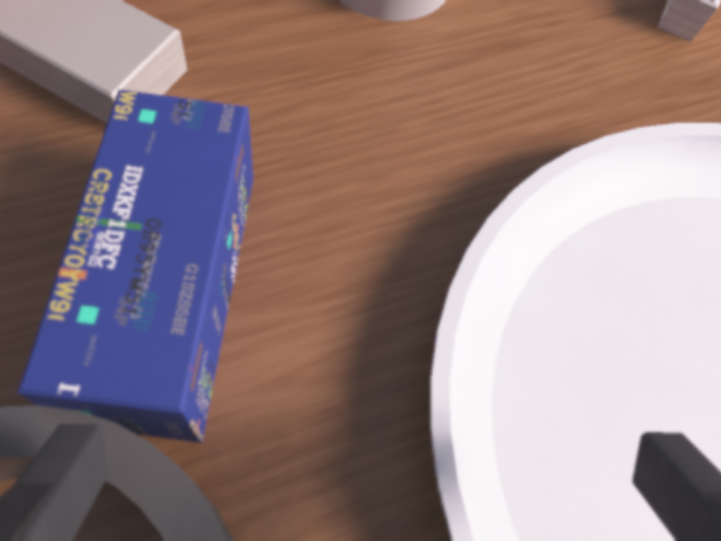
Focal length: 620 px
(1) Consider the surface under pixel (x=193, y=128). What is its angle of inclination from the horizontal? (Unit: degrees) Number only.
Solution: 0
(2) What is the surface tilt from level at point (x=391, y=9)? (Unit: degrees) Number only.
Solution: 82
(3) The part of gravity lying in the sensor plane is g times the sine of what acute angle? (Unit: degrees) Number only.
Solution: 26
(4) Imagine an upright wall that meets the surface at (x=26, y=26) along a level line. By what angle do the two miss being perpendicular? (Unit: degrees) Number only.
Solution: 0
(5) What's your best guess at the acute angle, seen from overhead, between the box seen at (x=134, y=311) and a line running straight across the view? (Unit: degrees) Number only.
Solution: 85
